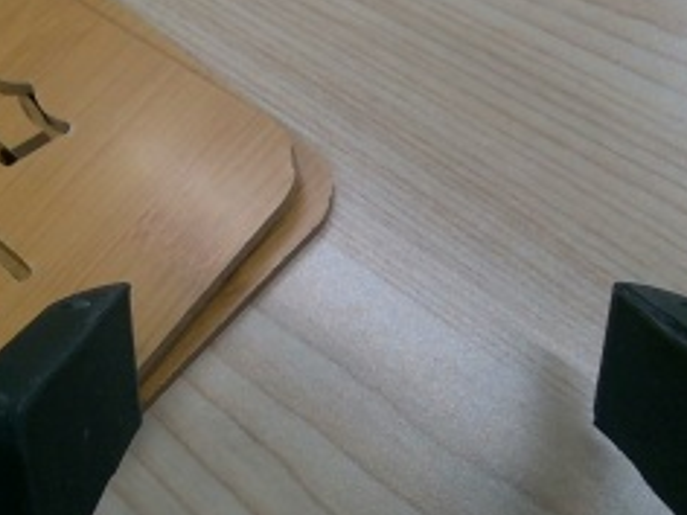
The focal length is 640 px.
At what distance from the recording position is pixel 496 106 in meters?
0.139

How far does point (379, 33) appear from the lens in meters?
0.148

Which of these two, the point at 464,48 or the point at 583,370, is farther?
the point at 464,48

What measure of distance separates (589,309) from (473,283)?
2.2cm

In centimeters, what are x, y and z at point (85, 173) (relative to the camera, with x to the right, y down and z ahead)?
(-5.3, -1.7, 12.7)

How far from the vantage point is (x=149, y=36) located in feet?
0.480

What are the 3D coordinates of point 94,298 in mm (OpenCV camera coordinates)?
(-33, 5, 83)

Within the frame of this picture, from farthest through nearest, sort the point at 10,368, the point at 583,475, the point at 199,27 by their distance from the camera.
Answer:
the point at 199,27 > the point at 583,475 > the point at 10,368

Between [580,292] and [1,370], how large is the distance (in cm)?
9.9

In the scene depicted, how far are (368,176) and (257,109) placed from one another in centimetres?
2.7

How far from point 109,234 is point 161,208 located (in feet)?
0.037

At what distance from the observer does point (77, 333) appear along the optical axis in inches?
2.90

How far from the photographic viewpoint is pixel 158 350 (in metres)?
0.112

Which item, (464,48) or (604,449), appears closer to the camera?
(604,449)

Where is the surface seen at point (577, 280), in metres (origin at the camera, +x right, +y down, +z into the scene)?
(0.044, 0.005, 0.122)

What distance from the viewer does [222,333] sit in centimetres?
12.1

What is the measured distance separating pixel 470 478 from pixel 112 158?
0.304ft

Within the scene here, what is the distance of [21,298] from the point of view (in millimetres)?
117

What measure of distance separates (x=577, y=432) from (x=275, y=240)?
6.5cm

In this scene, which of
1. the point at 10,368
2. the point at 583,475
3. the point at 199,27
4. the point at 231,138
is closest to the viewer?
the point at 10,368

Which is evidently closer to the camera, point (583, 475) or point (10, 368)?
point (10, 368)

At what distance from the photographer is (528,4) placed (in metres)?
0.149

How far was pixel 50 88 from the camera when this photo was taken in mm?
136
